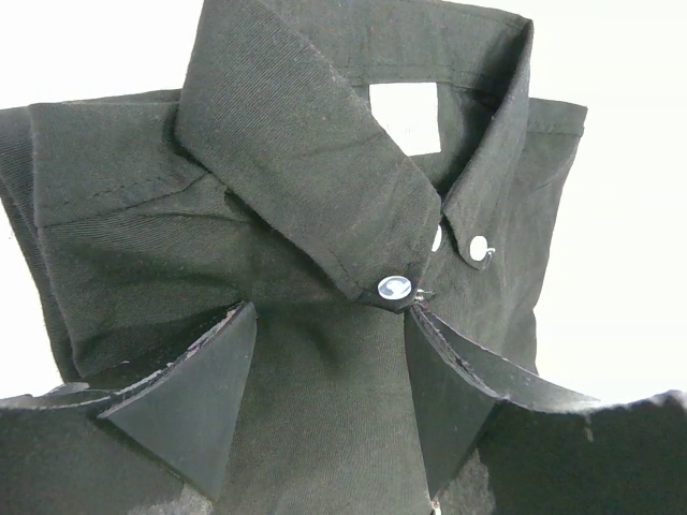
Question: In terms of distance to the camera, which is greater: point (370, 61) or point (97, 351)?
Answer: Point (370, 61)

Question: In terms of distance to the camera, which is greater: point (104, 144) or point (535, 181)?
Answer: Point (535, 181)

Question: How far does the camera sit from the buttoned collar @ (300, 161)?
Answer: 118 millimetres

Question: Can you tell how far point (55, 281) is from the camera?
Answer: 104 millimetres

Question: Tell me the distance between the camera and point (221, 413).
Answer: 115 millimetres

Question: In three-dimensional space, how far apart are the buttoned collar @ (300, 161) and point (535, 181)?
Answer: 162 millimetres

